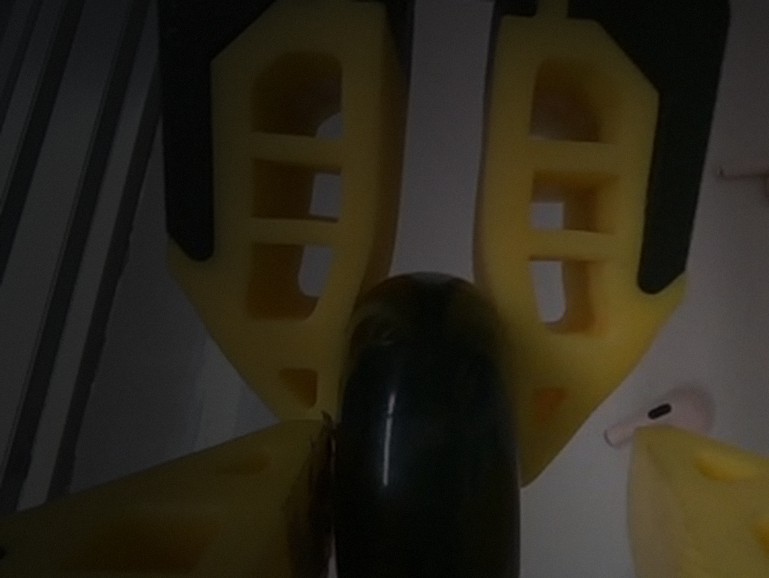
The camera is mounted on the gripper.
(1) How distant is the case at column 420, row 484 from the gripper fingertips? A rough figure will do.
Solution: 0.02 m
